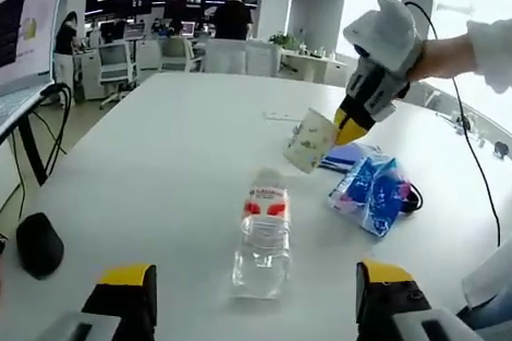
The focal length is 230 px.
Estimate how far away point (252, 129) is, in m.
0.531
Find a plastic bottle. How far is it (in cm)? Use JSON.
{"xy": [263, 255], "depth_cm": 19.5}
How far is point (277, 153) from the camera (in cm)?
44.7
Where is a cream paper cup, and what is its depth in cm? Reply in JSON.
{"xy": [313, 137], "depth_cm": 31.3}
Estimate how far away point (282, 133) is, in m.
0.533
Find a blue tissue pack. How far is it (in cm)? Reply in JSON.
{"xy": [360, 197], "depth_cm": 31.6}
